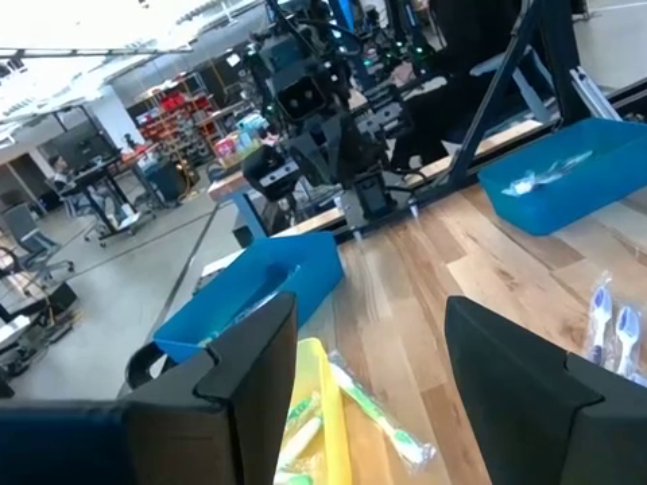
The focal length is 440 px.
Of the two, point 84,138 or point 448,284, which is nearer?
point 448,284

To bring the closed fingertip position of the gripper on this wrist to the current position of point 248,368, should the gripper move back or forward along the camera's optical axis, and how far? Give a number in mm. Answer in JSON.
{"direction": "back", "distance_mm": 41}

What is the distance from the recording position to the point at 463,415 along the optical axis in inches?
14.47

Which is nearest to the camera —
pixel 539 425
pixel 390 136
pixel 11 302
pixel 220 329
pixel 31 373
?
pixel 539 425

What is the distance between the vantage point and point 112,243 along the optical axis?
5558 millimetres

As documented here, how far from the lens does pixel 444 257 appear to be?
59.2 centimetres

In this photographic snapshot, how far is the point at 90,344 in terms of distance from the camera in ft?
10.70

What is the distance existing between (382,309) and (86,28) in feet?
17.47

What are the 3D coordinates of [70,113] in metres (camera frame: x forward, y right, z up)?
(4.973, -2.849, 1.453)

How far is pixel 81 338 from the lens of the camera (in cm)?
344.8

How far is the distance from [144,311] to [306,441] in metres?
3.25

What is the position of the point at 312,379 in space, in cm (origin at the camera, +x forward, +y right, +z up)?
(46.1, -1.2, -14.5)

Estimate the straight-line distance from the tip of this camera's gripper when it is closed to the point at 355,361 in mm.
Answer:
400

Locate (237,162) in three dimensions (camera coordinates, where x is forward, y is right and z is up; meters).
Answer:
(1.948, -0.377, 0.355)

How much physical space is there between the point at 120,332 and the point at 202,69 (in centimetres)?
323.8

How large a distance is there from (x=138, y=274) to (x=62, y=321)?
751mm

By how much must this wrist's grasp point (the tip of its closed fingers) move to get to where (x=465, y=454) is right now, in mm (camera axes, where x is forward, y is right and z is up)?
(227, 99, -147)

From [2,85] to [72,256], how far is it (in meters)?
1.96

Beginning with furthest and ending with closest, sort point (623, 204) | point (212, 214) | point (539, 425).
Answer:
1. point (212, 214)
2. point (623, 204)
3. point (539, 425)

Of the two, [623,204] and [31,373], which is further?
[31,373]

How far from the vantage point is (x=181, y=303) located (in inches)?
125.91

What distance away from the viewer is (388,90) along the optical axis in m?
0.45

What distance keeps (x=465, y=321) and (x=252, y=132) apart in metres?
1.97

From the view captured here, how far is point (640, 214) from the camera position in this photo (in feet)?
1.59

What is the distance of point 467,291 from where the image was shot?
20.01 inches

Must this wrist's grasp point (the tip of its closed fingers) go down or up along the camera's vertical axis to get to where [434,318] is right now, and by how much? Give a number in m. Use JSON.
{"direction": "down", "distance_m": 0.067}

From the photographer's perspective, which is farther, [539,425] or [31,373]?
[31,373]
